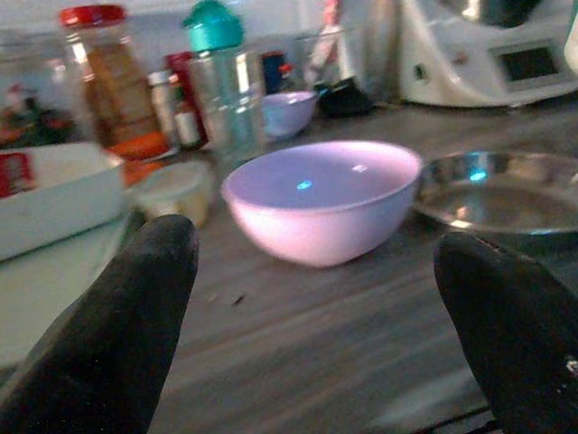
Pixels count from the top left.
The lilac bowl near <320, 198> or point <412, 44>: which one is farther away from the camera? Use a full sentence. Answer: Comparing how far the lilac bowl near <320, 198> and point <412, 44> are from the camera, the farther is point <412, 44>.
distance point <412, 44> and the lilac bowl near <320, 198>
Use a full sentence. Answer: The direct distance between point <412, 44> and the lilac bowl near <320, 198> works out to 49.4 centimetres.
Which one is more in the foreground, point <358, 310> or point <194, 72>? Use a full sentence. Answer: When point <358, 310> and point <194, 72> are compared by distance to the camera, the closer is point <358, 310>.
